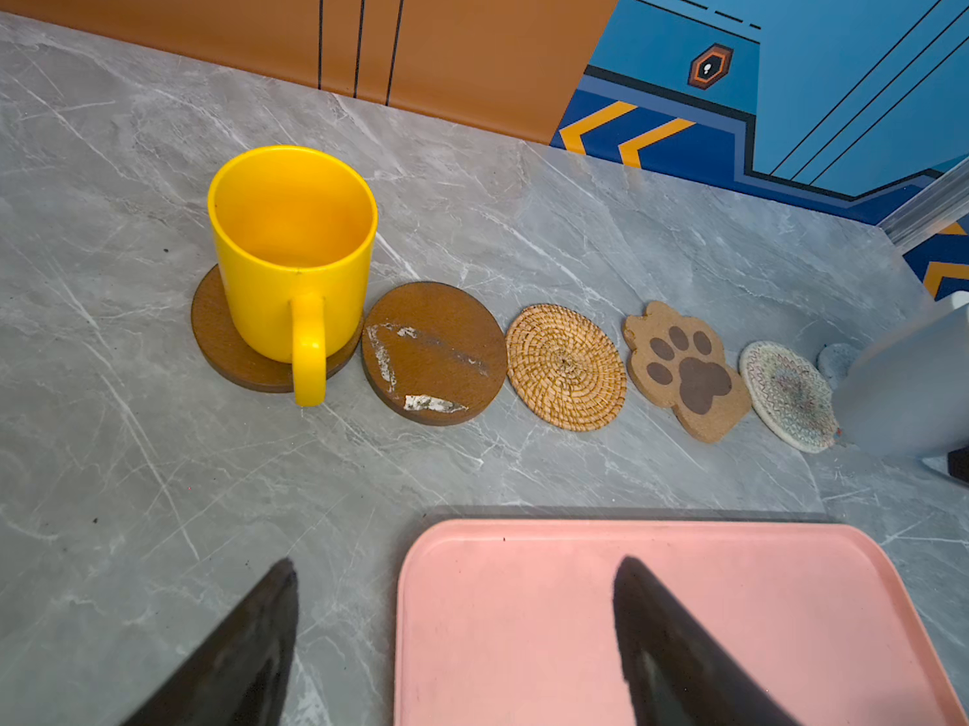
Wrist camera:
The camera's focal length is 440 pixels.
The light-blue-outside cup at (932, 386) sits 38 centimetres from the gripper's fingertips.
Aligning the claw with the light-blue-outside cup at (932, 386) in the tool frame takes 32 centimetres right and 7 centimetres down.
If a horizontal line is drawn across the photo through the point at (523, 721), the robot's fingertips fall above it.
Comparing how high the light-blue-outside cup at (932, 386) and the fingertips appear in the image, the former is higher.
